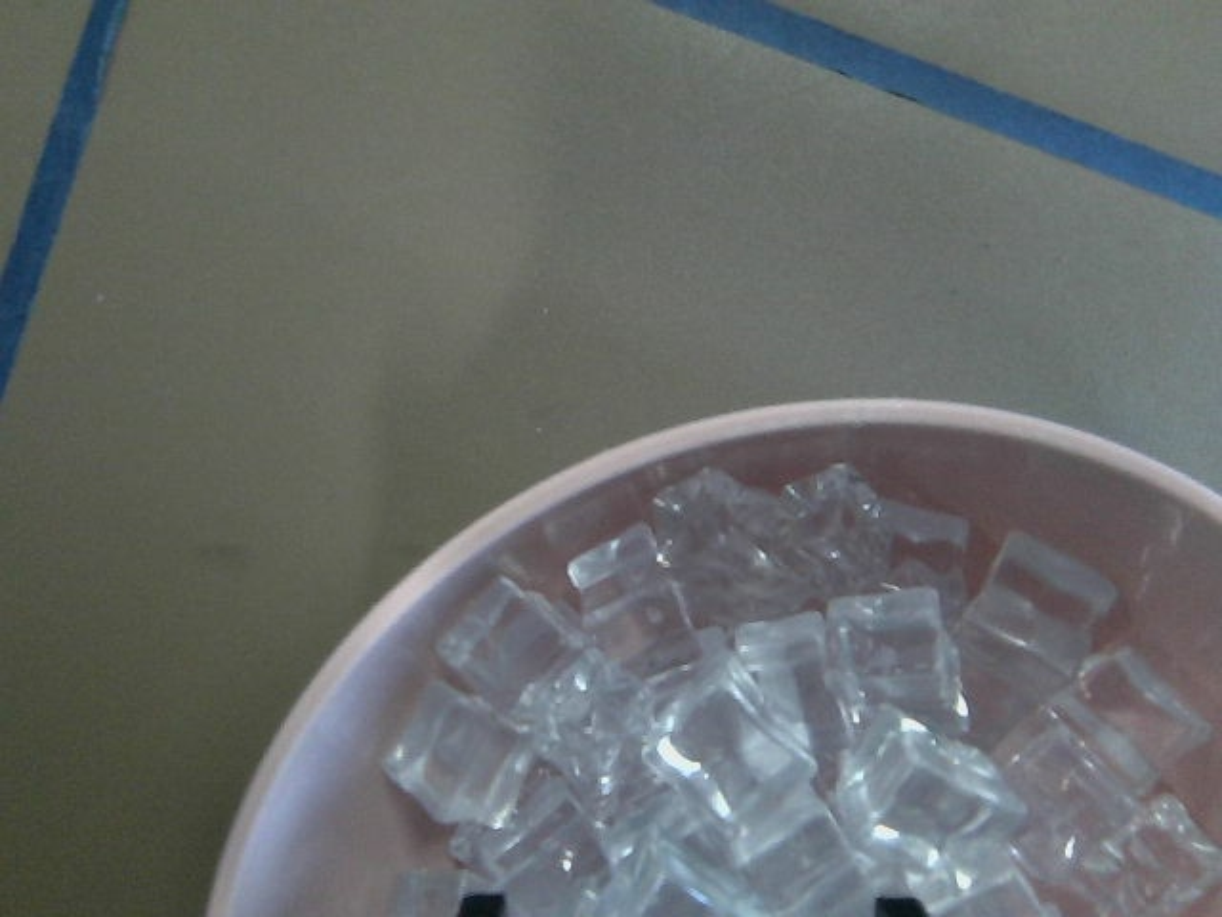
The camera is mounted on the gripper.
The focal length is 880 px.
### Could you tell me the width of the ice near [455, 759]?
I'd put it at 2.6 cm.

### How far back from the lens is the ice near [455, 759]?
Roughly 18.3 cm from the viewpoint.

